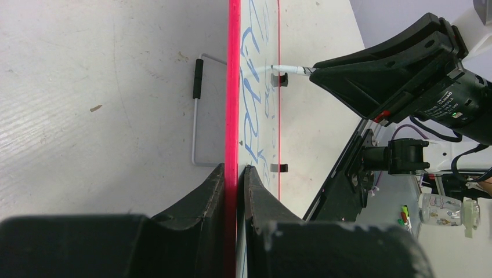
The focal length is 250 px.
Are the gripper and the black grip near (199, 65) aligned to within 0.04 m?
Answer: no
